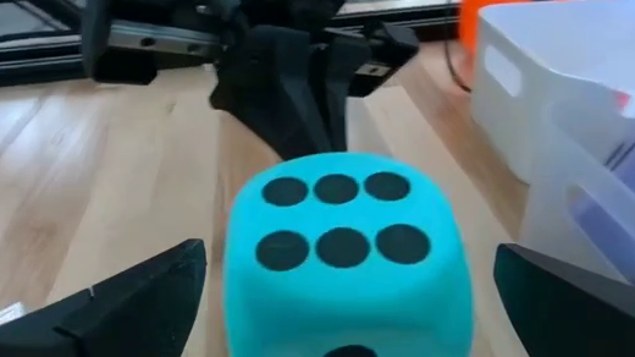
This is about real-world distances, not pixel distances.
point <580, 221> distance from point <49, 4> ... 501 mm
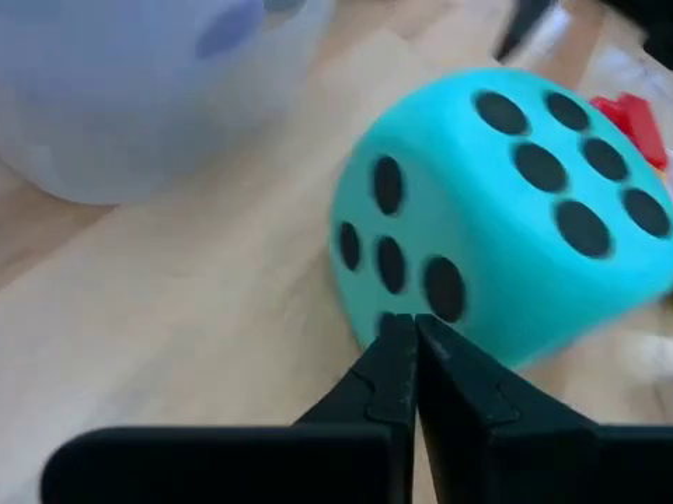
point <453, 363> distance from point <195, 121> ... 134 mm
